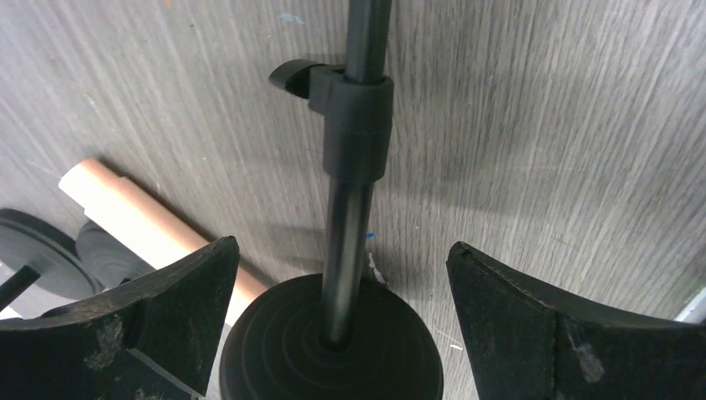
Question: please estimate depth for the surface at x=44, y=50
Answer: About 0.177 metres.

Question: Could you tell me how far apart the surface at x=44, y=50 and the surface at x=106, y=139 really are?
Answer: About 0.051 metres.

Question: I'd like the distance from the camera to the surface at x=199, y=347.
Answer: About 0.113 metres.

Question: If I'm looking through this camera, how far away is the surface at x=419, y=72?
Answer: About 0.133 metres.

Question: Could you work out the distance between the surface at x=274, y=373 and the surface at x=419, y=72?
Answer: About 0.142 metres.

Question: Say the depth of the surface at x=274, y=373.
Answer: About 0.163 metres.

Question: From the camera, how far is the surface at x=546, y=217?
Answer: About 0.159 metres.

